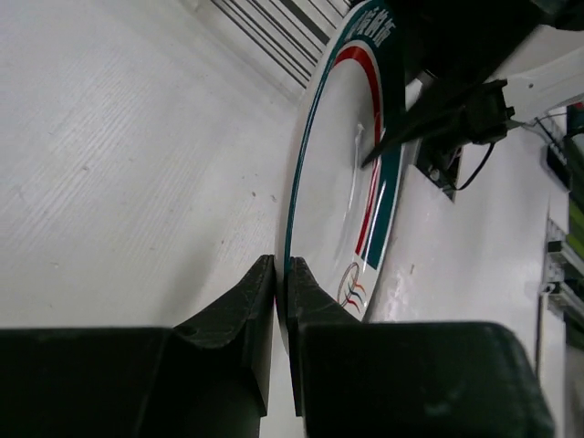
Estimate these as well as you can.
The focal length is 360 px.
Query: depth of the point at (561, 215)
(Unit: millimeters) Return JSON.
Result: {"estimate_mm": 941}
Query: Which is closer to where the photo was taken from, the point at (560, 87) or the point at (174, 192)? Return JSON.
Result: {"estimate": "point at (174, 192)"}
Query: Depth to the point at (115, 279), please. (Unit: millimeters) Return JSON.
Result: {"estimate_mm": 318}
